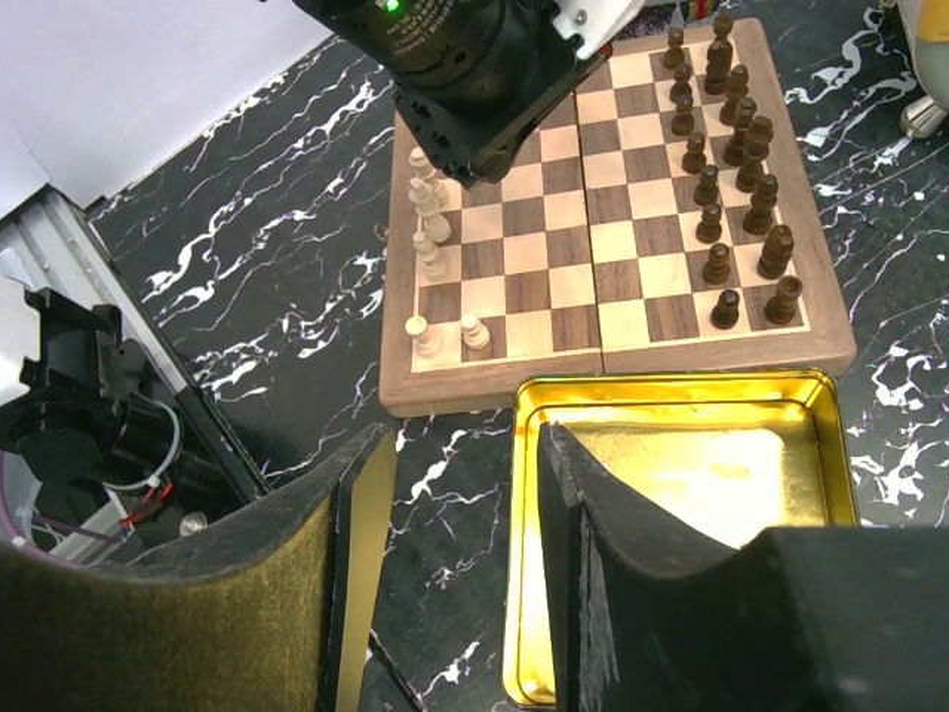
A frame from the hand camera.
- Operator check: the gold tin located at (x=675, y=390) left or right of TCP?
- right
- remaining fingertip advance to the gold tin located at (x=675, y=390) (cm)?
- 14 centimetres
